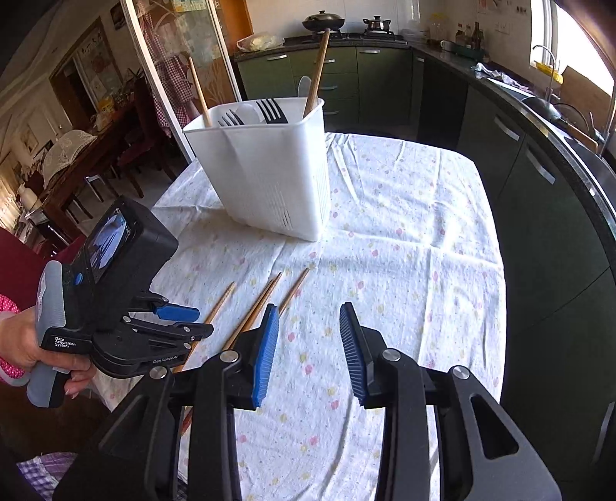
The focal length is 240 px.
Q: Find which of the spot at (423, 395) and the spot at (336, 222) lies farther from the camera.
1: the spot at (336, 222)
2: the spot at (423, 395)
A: 1
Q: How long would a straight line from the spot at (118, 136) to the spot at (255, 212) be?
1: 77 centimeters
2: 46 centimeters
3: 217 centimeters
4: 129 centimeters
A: 3
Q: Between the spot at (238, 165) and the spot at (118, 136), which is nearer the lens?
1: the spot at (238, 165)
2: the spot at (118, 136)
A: 1
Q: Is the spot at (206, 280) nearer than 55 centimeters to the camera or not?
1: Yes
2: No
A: 1
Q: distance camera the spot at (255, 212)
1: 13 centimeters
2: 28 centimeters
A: 2
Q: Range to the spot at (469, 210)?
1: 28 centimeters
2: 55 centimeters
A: 1
